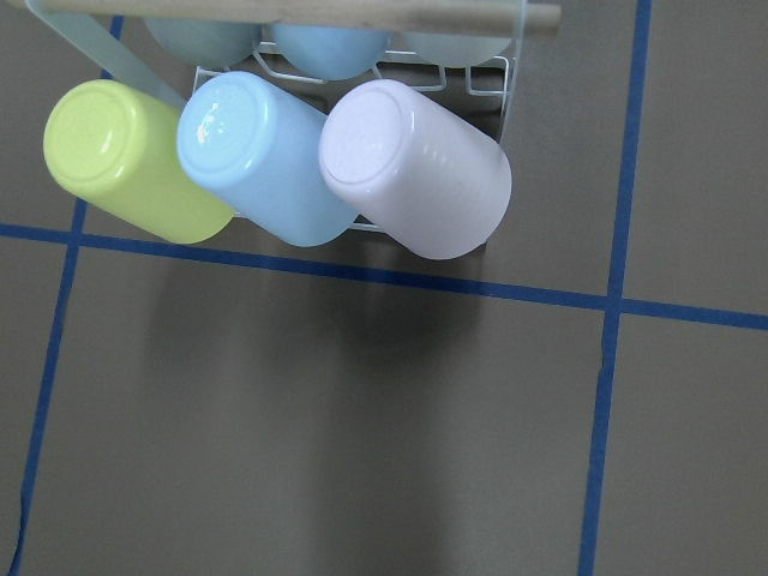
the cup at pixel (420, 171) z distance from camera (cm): 24.2
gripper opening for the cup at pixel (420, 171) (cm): 6.2
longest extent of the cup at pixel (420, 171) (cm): 10.1
